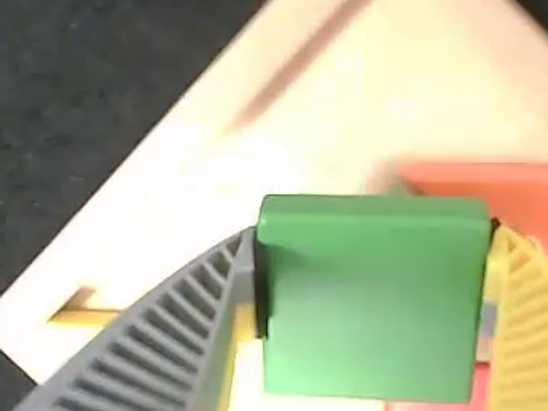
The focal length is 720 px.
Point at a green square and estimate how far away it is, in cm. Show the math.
Location: (375, 276)
Endpoints: (268, 294), (479, 300)
Size in pixels = sqrt((479 - 268)^2 + (300 - 294)^2) = 211 px
Actual size ≈ 3.4 cm
Distance = focal length * actual size / size in pixels = 720 * 3.4 / 211 = 11.6 cm
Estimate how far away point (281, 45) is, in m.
0.133
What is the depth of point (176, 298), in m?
0.104
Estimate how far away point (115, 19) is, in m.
0.140
